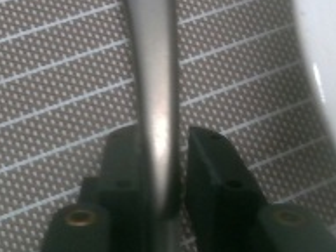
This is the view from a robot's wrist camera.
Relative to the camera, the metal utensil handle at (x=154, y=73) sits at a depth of 103 mm.
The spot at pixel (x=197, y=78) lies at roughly 119 mm from the camera.
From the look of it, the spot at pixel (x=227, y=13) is 127 mm from the camera.
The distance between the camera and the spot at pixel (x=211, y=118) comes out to 117 mm.
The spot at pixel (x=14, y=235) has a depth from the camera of 101 mm.
